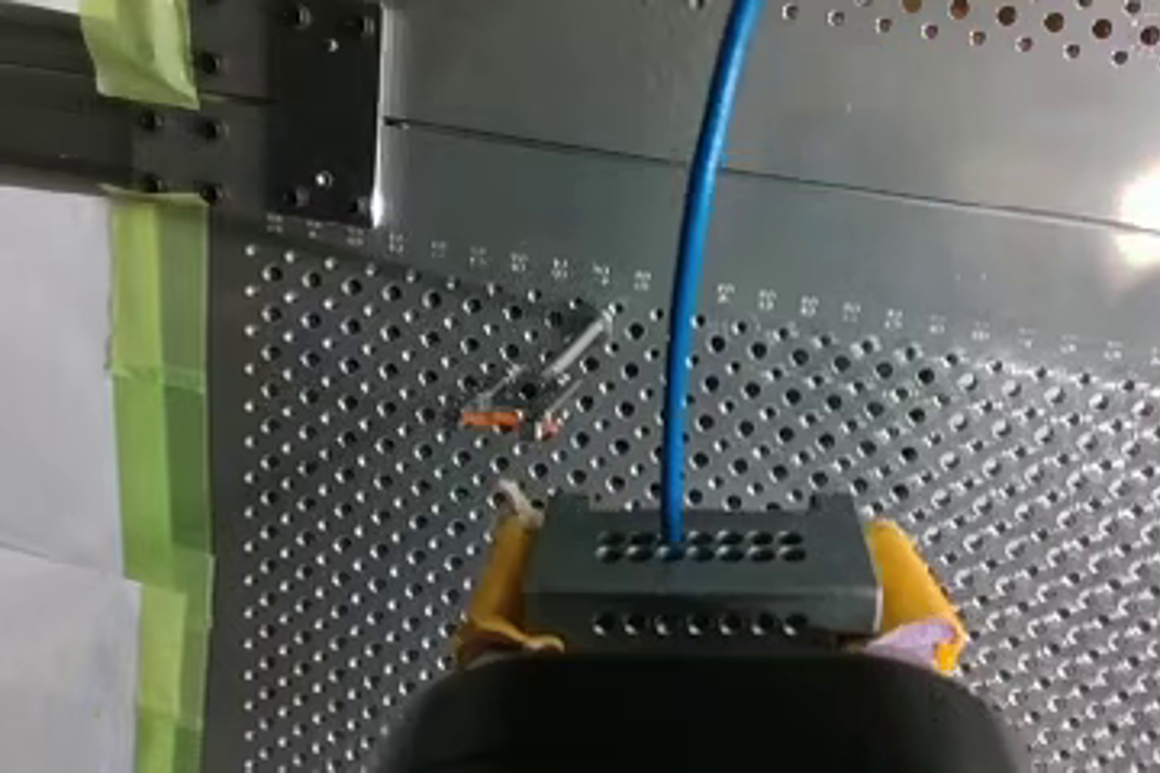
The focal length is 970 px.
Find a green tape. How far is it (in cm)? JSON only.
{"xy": [149, 46], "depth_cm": 44.6}
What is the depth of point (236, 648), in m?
0.543
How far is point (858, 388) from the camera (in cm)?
46.5
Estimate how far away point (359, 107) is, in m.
0.446
